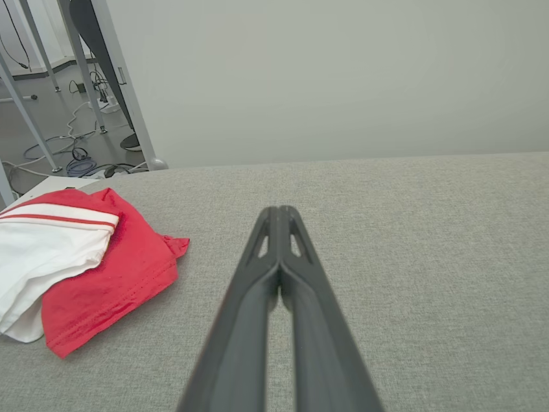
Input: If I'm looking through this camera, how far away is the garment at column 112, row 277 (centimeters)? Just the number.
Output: 25.7
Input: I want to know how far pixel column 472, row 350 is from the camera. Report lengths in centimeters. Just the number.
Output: 22.7
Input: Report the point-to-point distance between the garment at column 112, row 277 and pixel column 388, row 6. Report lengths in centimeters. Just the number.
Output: 57.5
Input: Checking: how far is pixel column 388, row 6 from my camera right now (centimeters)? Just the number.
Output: 51.8
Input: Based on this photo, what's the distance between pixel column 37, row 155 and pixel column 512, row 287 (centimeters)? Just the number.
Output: 175.1
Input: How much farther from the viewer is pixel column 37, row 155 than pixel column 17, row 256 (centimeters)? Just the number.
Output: 113.0
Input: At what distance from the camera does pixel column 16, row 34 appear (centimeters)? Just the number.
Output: 231.5
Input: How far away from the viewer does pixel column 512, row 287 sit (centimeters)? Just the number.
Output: 26.2
